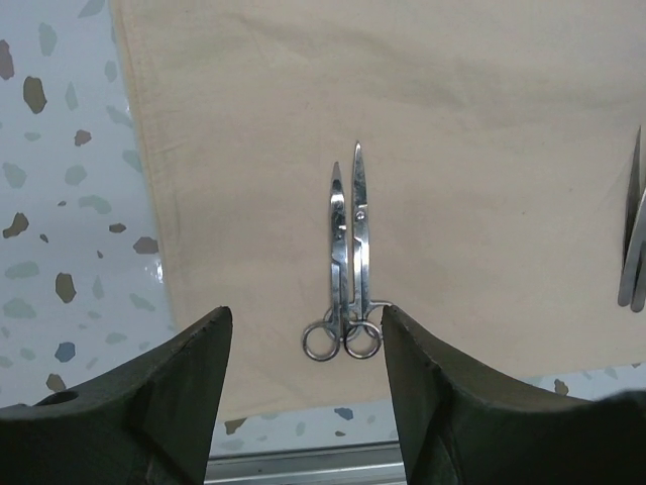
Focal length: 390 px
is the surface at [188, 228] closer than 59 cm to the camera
Yep
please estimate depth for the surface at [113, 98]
23.5 cm
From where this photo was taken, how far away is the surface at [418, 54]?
24.5 cm
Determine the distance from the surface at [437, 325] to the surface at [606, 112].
18.6 cm
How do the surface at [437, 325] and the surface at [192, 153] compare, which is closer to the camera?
The surface at [192, 153]
